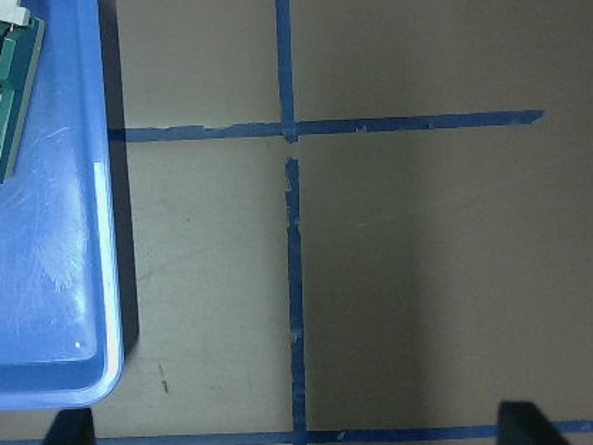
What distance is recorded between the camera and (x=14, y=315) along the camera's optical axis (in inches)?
19.35

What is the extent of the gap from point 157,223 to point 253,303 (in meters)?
0.094

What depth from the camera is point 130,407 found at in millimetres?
512

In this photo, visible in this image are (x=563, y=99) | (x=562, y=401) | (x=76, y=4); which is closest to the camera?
(x=76, y=4)

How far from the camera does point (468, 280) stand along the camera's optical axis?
0.514 metres

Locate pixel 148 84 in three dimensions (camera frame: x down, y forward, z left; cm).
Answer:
(-10.0, 47.1, 10.7)

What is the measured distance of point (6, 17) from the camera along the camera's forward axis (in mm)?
419

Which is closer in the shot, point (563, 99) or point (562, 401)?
point (563, 99)

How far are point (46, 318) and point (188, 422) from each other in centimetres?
13.6

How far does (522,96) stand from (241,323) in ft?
0.875

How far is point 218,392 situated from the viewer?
0.515 meters

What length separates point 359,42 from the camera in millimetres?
478

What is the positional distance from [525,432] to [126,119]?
15.51 inches

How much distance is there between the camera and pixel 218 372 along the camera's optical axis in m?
0.512

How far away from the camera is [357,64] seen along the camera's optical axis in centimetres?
48.0

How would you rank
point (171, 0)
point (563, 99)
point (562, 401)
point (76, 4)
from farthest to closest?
1. point (562, 401)
2. point (563, 99)
3. point (171, 0)
4. point (76, 4)

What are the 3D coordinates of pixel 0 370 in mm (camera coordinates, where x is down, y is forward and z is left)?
(113, 494, 225)

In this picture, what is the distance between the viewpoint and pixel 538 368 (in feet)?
1.739

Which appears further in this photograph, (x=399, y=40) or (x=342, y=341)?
(x=342, y=341)

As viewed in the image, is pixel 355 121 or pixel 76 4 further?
pixel 355 121

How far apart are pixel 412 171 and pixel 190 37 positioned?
191 mm

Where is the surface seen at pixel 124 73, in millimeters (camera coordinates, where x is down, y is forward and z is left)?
(-108, 468, 125)

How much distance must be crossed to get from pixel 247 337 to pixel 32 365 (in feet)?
0.544
